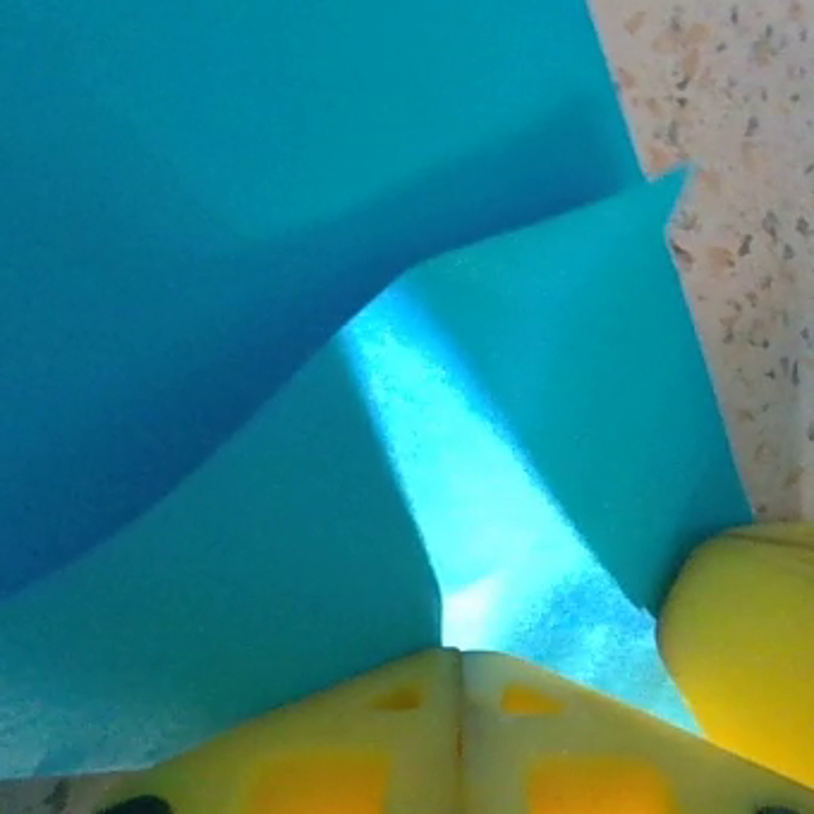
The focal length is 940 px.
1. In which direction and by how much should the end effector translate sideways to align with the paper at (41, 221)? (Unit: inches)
left by 1.2 in
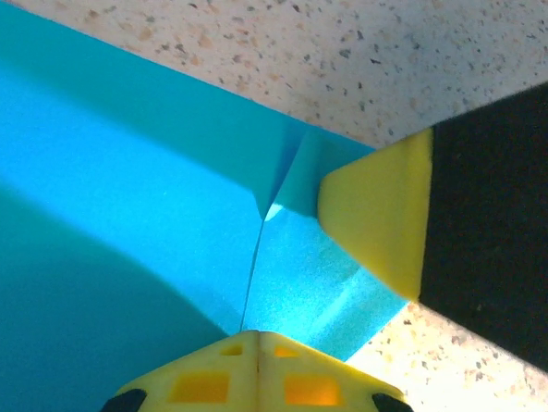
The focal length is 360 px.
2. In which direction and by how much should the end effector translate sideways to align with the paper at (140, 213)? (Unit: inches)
left by 1.2 in
